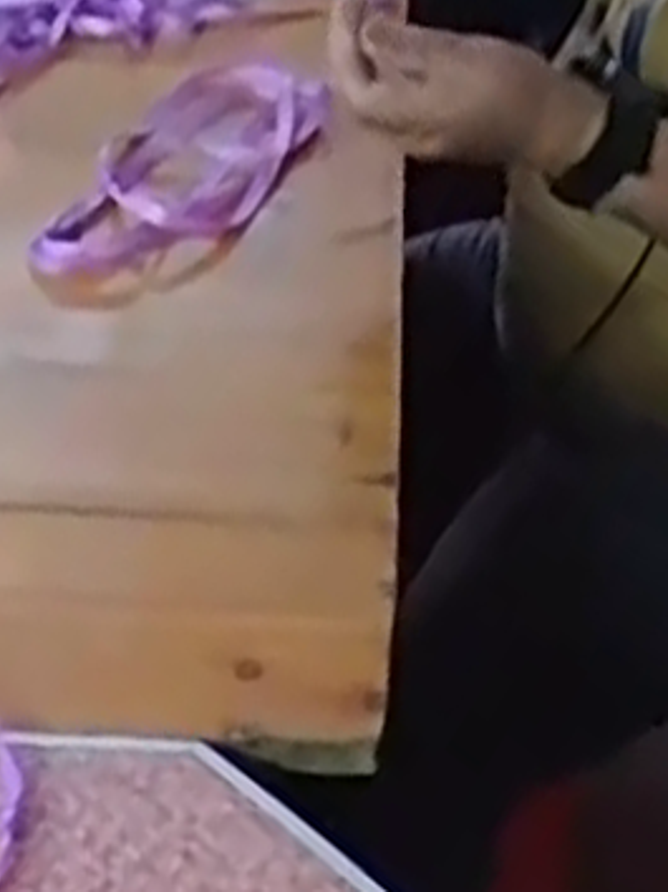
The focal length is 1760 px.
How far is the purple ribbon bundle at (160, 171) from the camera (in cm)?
104.5
